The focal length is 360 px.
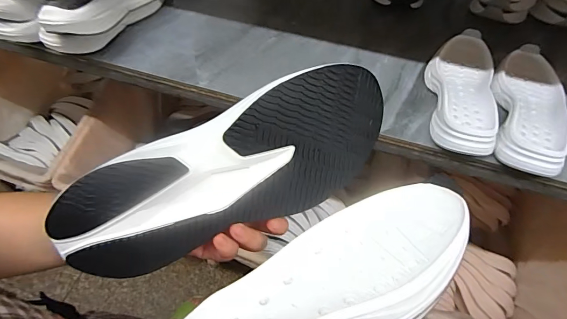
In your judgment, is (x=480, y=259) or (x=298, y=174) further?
(x=480, y=259)

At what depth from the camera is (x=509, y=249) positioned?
138.1cm

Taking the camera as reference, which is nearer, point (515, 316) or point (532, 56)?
point (532, 56)

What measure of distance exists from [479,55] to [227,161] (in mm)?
563

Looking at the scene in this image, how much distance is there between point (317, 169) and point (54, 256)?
274 mm

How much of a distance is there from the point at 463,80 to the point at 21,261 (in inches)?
25.21

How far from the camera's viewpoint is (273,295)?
28.8 centimetres

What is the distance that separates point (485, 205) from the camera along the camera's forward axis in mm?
1223

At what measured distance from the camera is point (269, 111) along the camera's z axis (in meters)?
0.283

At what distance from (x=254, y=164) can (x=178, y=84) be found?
1.246 feet

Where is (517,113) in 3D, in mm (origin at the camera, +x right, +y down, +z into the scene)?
(351, -68, 536)

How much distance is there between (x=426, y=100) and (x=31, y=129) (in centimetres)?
143.6

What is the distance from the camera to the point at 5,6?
584 millimetres

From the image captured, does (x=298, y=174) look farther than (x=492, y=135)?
No

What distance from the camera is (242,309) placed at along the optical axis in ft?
0.922

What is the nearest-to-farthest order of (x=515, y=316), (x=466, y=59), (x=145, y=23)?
(x=466, y=59), (x=145, y=23), (x=515, y=316)

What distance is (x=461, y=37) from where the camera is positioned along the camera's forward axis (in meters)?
0.638

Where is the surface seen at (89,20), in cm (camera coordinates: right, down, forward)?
(-29.9, -21.3, 55.0)

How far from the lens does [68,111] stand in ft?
4.382

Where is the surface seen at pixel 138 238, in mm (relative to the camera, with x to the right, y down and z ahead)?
(-112, 61, 275)

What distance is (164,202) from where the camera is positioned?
0.281 metres

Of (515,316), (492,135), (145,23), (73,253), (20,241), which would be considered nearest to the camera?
(73,253)

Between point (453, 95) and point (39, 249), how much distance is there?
58.3 cm
